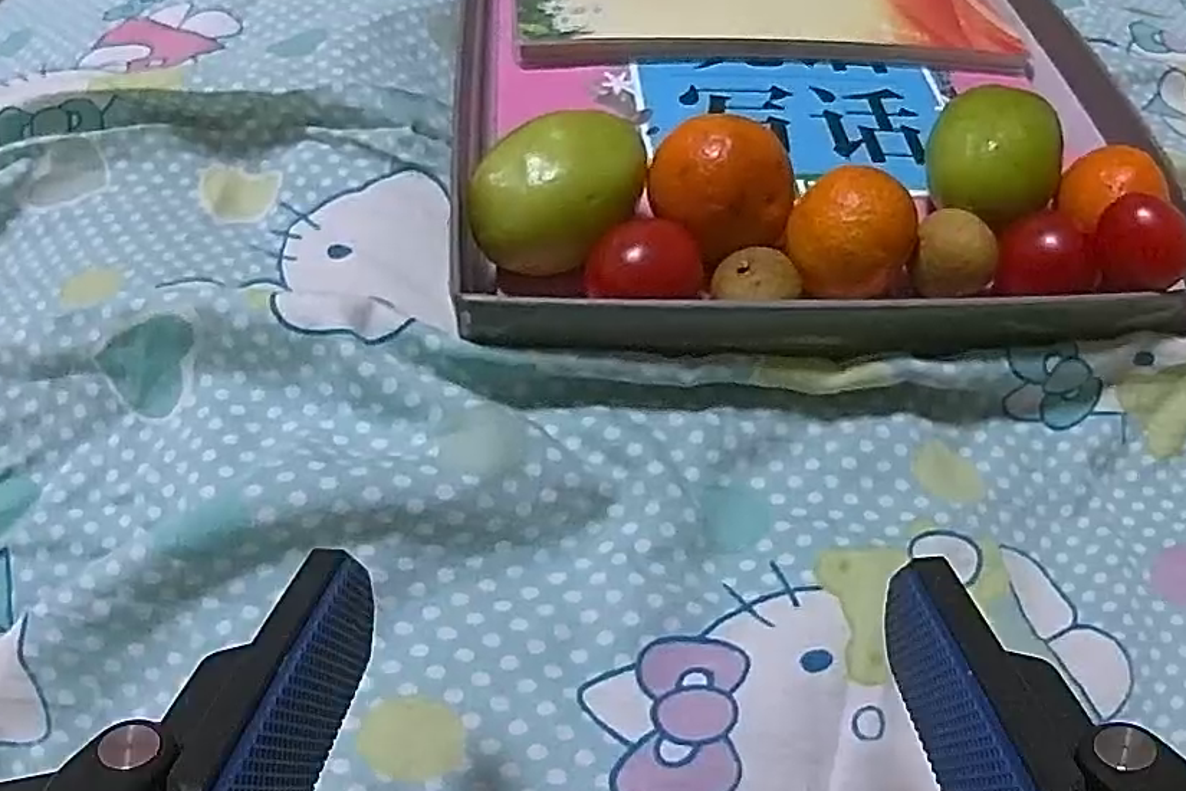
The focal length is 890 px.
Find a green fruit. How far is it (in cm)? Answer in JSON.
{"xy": [564, 179], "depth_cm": 21.6}
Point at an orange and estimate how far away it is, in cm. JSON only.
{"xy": [723, 173], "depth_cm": 22.0}
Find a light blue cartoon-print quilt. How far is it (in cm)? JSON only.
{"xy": [28, 145], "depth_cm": 23.8}
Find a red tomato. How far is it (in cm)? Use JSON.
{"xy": [1146, 243], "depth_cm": 21.2}
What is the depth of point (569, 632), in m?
0.182
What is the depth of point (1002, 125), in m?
0.240
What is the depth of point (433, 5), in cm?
30.5
